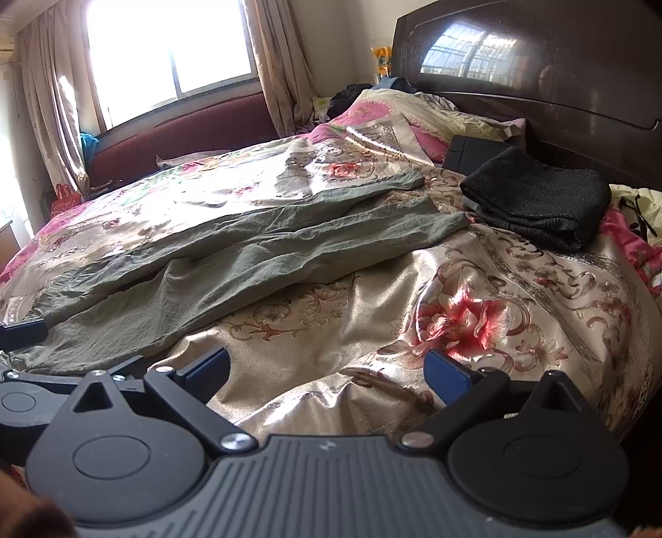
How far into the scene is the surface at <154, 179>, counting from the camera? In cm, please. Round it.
113

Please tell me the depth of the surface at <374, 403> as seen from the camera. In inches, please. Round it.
8

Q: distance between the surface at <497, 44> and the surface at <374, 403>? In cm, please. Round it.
100

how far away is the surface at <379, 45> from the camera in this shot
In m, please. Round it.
1.51

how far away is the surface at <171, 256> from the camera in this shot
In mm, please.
402

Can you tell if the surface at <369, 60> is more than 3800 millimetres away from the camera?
no

